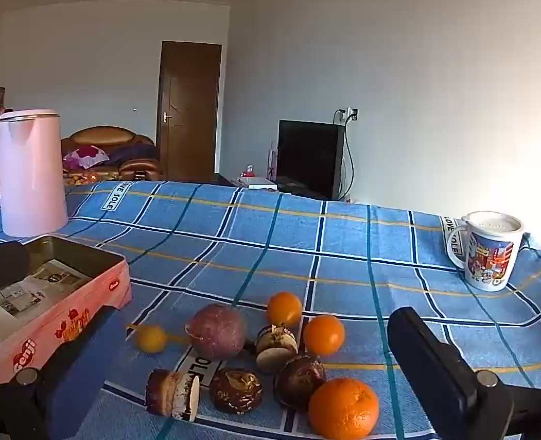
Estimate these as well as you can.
**For the purple passion fruit at 215,329 and the printed mug at 487,250, which is farther from the camera?**
printed mug

**What's the depth to the point at 31,156 in cm?**
40.5

**At what distance from the camera does the point at 355,78 appear in cm?**
172.4

**Report the depth value at the pink kettle at 31,172. (Unit: cm)**
41.3

